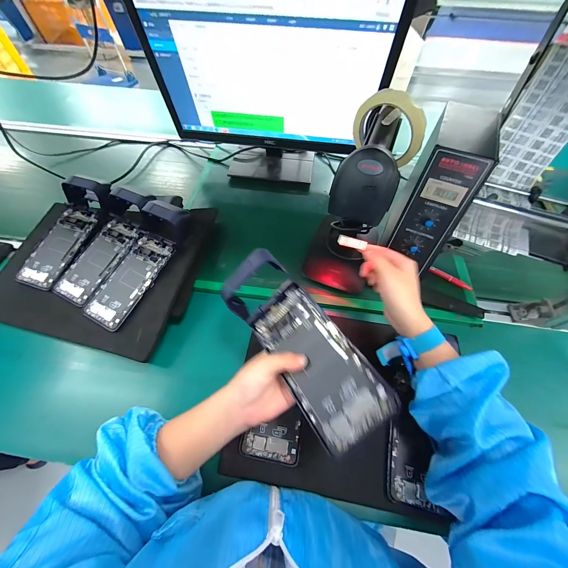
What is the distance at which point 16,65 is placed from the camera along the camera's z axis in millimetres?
1663

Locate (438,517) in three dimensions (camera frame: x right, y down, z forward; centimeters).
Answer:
(17.9, 27.0, 28.1)

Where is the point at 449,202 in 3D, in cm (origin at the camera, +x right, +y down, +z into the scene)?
(21.6, -10.6, 31.6)

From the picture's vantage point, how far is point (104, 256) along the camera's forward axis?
0.430 meters

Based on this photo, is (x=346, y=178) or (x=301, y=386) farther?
(x=346, y=178)

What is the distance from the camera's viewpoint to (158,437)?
26.4 cm

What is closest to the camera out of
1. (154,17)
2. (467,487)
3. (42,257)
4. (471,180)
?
(467,487)

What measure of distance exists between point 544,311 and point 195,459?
58.1cm

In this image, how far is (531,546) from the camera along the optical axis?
184 mm

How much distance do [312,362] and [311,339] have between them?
2.3 centimetres

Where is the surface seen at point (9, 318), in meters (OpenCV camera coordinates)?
(-0.479, 0.059, 0.422)

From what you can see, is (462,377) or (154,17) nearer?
(462,377)

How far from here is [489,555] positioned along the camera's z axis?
7.33 inches

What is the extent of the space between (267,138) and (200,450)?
23.19 inches

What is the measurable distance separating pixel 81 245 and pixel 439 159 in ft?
1.953

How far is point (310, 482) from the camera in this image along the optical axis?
0.323 metres

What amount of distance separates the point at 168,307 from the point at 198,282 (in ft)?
0.252

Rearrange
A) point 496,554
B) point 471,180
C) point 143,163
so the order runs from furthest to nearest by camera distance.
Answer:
point 143,163 > point 471,180 > point 496,554

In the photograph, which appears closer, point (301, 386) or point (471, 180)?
point (301, 386)

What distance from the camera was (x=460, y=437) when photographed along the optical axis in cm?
24.1

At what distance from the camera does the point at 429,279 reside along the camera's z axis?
1.553 feet

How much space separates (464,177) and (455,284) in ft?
0.722

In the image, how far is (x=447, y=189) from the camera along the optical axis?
1.025 ft
